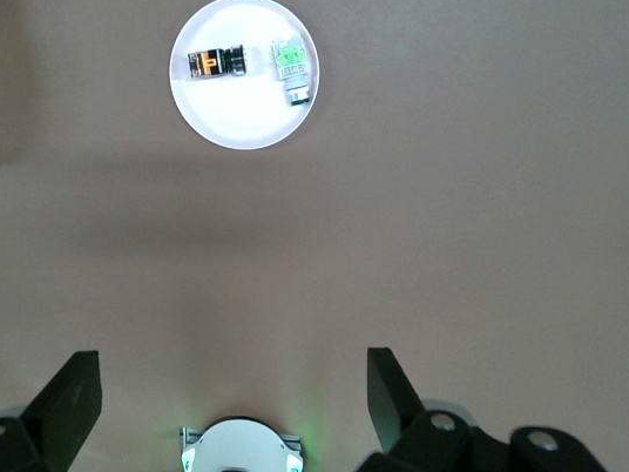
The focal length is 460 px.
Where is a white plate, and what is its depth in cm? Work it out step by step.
Location: (241, 113)
Edge pixels: (169, 72), (318, 72)
Size in pixels = 318 - 169 = 149 px
Actual size ≈ 18.4 cm
Distance from the camera = focal length · actual size / size in pixels = 460 · 18.4 / 149 = 56.8 cm
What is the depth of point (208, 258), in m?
0.63
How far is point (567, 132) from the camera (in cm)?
56.1
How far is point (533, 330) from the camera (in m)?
0.63
